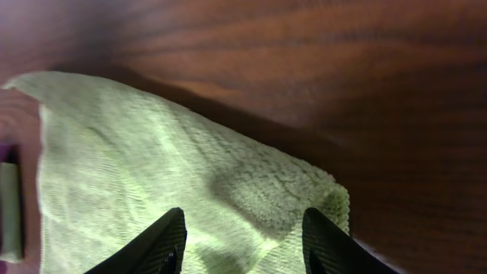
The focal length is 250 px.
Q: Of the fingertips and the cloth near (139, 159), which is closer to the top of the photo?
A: The cloth near (139, 159) is closer to the top edge than the fingertips.
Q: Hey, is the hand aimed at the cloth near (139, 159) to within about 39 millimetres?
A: No.
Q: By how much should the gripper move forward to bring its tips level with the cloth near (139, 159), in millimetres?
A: 68 millimetres ahead.
